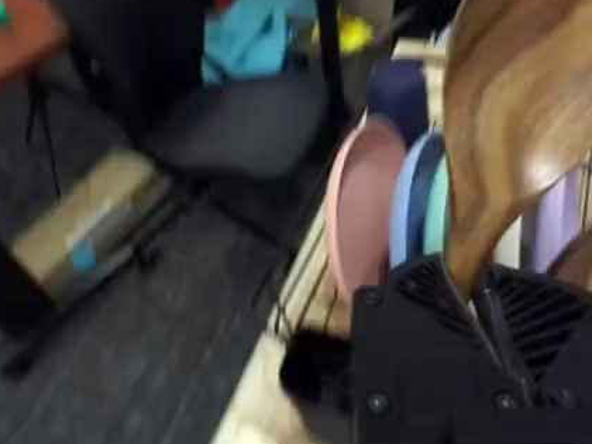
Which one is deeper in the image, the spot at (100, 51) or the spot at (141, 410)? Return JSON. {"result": "spot at (141, 410)"}
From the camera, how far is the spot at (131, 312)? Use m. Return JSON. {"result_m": 1.61}
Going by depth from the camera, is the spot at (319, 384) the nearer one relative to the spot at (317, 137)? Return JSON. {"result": true}
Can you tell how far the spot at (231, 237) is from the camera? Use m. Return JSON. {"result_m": 1.75}
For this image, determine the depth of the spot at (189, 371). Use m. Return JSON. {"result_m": 1.44}
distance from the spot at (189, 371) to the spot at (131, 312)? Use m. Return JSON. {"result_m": 0.30}
